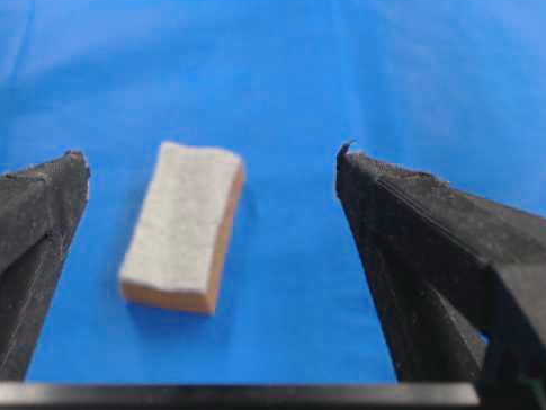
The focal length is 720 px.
sponge pixel = [184, 225]
